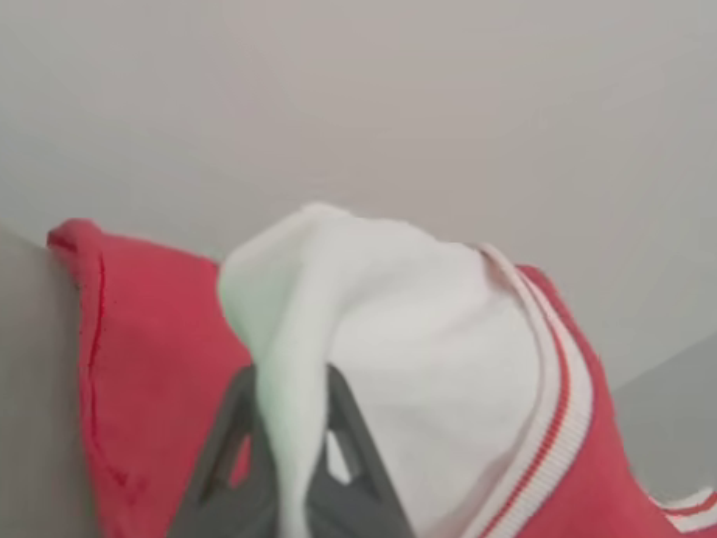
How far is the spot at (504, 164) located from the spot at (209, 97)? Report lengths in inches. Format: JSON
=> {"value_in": 7.3}
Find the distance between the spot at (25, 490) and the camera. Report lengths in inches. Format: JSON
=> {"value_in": 8.4}
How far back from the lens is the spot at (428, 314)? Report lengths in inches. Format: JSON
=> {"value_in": 5.5}
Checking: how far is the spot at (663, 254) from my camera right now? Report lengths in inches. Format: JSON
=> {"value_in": 21.5}
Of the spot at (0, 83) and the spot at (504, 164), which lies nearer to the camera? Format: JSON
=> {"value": "spot at (0, 83)"}
